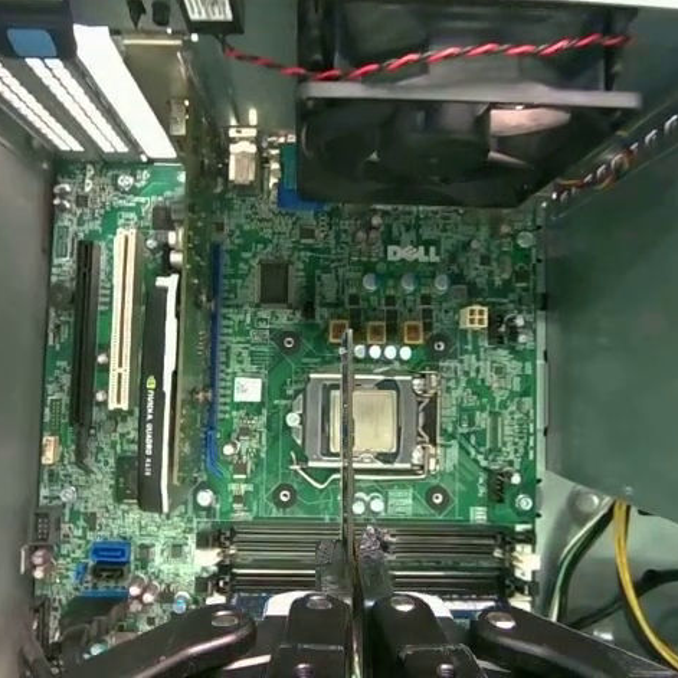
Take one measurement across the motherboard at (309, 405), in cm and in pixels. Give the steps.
Physical span ~ 24.2 cm
Edge pixels: (43, 405), (534, 405)
Span in the image = 534 - 43 = 491 px
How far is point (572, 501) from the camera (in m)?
0.292
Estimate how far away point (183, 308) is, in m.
0.211
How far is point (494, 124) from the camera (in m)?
0.188
